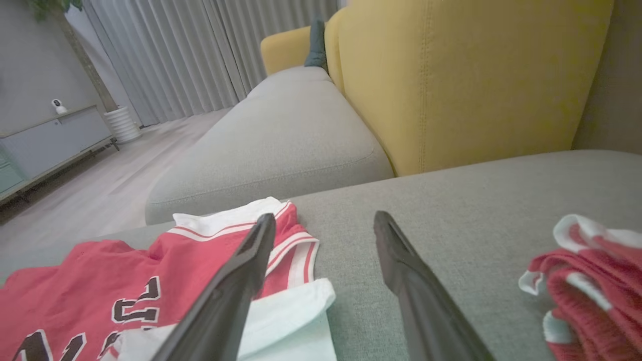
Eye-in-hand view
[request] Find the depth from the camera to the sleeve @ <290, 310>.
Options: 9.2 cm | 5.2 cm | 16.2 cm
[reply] 16.2 cm
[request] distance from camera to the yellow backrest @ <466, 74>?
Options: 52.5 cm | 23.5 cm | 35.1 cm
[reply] 35.1 cm
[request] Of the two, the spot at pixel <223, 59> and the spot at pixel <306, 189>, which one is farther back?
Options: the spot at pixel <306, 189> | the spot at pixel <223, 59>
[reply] the spot at pixel <223, 59>
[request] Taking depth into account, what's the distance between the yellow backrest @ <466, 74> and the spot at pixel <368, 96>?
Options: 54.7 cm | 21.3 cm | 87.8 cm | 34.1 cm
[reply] 34.1 cm
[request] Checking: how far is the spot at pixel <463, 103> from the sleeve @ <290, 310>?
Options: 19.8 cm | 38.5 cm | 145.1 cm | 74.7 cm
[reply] 38.5 cm
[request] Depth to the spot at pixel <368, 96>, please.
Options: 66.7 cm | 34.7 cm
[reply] 66.7 cm
